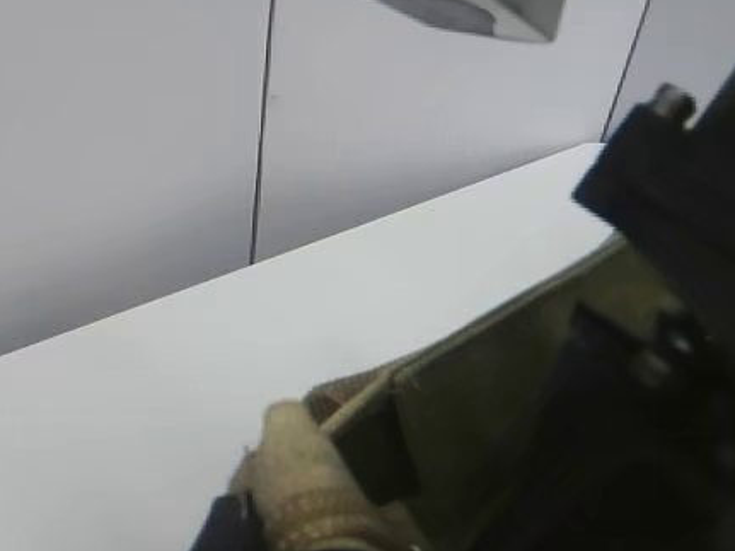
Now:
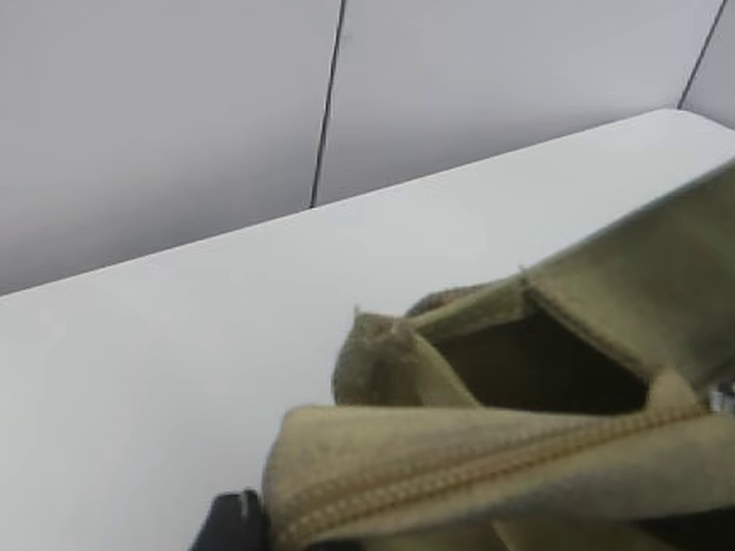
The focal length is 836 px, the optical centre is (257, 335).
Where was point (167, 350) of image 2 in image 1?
[109, 423]
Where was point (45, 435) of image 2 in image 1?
out of view
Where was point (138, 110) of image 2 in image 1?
[68, 182]
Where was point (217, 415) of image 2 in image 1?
[162, 487]
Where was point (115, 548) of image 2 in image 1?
out of view
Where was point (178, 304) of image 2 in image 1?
[118, 374]
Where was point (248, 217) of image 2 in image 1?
[187, 277]
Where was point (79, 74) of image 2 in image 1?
[4, 152]
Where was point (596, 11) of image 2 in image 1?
[511, 56]
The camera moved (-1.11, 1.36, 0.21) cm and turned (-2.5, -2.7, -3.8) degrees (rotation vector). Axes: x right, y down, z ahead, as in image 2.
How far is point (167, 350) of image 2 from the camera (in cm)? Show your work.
In image 1: (109, 423)
Lens distortion: small
With the camera's turn undone = (109, 423) rotated by (2.5, 2.7, 3.8) degrees = (146, 377)
Shift in y = 377 − 350 = 27 px
Pixels from centre = 377 − 335 = 42 px
Depth = (focal length × move down − pixels from centre × move ahead) / shift = (836 × 1.36 − 42 × 0.21) / 27 = (1136.96 − 8.82) / 27 = 1128.14 / 27 = 41.8 cm
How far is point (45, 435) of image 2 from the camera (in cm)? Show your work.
In image 1: out of view, so can't triangulate
Depth by eye ≈ 37.4 cm
